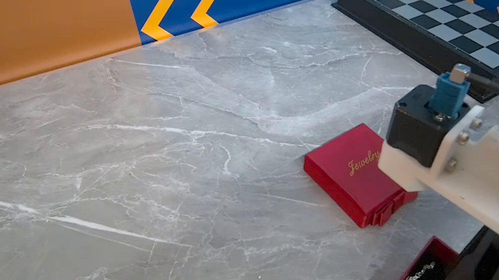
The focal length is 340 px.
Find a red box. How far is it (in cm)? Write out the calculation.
Pixel: (341, 168)
Edge pixels: (331, 140), (392, 213)
Apparent size = √((392 - 331)² + (213 - 140)²) = 95 px
True size ≈ 9.2 cm
Distance = focal length × true size / apparent size = 340 × 9.2 / 95 = 32.9 cm
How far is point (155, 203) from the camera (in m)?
0.32
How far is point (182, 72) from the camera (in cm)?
45.9
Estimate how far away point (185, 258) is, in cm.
28.5
